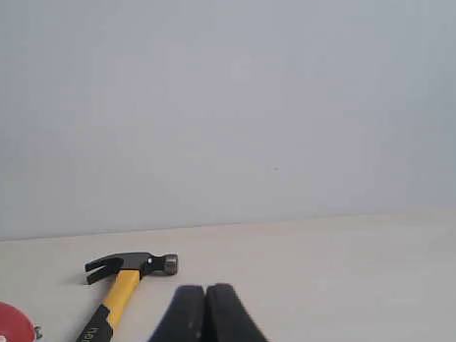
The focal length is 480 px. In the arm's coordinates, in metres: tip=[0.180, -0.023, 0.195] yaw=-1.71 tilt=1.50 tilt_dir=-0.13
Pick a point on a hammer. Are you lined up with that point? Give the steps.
Hammer: at (99, 332)
Where the gripper would land if lowered vertically: below the image
Offset right in the image ≈ -0.110 m
Offset up in the image ≈ 0.266 m
Image right, in the arm's axes = (cos(yaw), sin(yaw)) = (cos(-1.71), sin(-1.71)) = (-0.139, -0.990)
Image up, in the arm's axes = (-sin(yaw), cos(yaw)) = (0.990, -0.139)
Move = offset right × image right + offset up × image up = -0.110 × (-0.139, -0.990) + 0.266 × (0.990, -0.139) = (0.279, 0.072) m
Target = tip + move = (0.180, -0.023) + (0.279, 0.072) = (0.459, 0.049) m
Length of the move = √(0.279² + 0.072²) = 0.288 m
Lined up (within 0.02 m)? 0.288 ≥ 0.02, so no
